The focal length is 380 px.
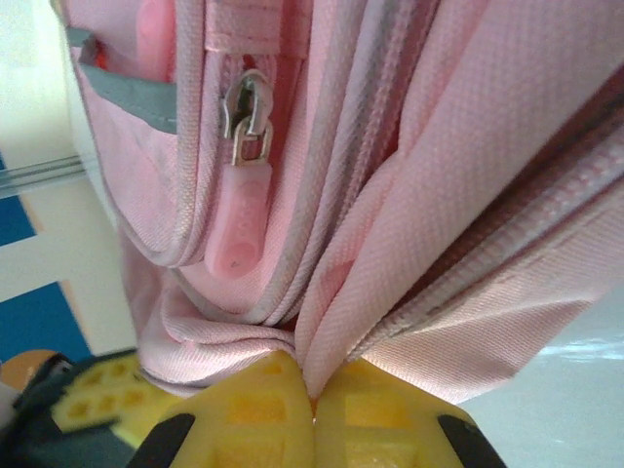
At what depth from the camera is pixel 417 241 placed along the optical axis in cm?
6.4

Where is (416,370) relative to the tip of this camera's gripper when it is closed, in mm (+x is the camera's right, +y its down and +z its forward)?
(27, 3, 8)

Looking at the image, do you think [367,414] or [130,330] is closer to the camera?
[367,414]

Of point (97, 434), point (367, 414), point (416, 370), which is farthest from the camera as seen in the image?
point (97, 434)

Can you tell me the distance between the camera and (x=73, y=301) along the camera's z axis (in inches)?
30.92

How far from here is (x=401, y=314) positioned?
78 millimetres

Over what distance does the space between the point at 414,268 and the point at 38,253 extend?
0.927 metres

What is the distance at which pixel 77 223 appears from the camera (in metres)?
0.841

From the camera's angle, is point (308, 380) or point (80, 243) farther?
point (80, 243)

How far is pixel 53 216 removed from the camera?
0.824 m

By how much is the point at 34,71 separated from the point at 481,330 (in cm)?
75.4

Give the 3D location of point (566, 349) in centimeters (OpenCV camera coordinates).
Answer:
(9.8, 4.5, 14.4)

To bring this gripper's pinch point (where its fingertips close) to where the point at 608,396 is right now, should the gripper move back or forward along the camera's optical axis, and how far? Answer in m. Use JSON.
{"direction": "forward", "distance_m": 0.045}

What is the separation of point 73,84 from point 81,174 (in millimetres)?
308

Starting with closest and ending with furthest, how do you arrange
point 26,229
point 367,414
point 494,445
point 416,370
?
point 367,414
point 416,370
point 494,445
point 26,229

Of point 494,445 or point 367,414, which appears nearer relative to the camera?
point 367,414

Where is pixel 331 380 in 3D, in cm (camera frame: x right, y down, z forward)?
(0.5, 2.9, 7.5)

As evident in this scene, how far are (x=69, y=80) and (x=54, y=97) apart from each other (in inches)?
2.89

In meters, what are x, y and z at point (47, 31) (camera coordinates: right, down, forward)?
(-0.382, -0.294, 0.553)

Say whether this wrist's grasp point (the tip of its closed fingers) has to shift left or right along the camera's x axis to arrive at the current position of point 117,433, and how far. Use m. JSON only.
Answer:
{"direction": "left", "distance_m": 0.077}

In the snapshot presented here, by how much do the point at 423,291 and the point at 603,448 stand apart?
5.39 inches

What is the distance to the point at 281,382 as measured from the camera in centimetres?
7.4

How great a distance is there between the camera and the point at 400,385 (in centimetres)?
7.3

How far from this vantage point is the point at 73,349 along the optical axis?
756 mm

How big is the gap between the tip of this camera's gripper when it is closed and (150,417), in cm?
9.8

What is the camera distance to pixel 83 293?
79.7 cm
